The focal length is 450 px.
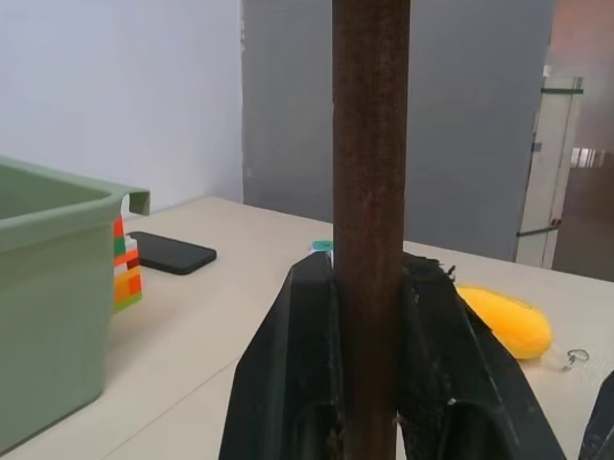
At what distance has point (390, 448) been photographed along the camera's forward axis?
3.30 inches

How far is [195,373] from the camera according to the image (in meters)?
0.362

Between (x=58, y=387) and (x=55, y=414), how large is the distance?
0.067ft

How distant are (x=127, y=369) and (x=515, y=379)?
36.1 centimetres

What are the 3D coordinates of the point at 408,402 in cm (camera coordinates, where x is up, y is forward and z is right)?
(-2.8, 7.2, 1.6)

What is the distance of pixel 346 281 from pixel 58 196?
12.81 inches

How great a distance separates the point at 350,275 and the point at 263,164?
854 mm

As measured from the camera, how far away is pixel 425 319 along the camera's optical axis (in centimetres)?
6.9

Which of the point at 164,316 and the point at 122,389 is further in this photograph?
the point at 164,316

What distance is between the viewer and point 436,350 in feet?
0.206

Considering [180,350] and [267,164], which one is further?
[267,164]

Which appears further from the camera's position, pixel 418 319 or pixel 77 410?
pixel 77 410

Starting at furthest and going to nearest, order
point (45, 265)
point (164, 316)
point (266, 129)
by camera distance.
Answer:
point (266, 129)
point (164, 316)
point (45, 265)

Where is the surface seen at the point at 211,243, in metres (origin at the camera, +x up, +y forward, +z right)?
(-0.019, 0.637, -0.133)

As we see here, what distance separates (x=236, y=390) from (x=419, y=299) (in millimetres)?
32

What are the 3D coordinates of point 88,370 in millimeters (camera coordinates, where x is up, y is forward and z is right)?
(-99, 319, -153)

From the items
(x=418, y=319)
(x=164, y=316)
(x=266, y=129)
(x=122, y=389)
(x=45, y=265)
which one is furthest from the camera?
(x=266, y=129)

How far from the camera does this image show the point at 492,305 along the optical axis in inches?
14.94

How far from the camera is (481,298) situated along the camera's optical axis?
0.388 meters

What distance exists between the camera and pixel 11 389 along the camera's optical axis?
0.901ft

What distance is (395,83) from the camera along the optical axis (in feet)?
0.232

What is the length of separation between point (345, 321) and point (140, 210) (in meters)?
0.278

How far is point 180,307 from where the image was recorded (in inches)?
17.98
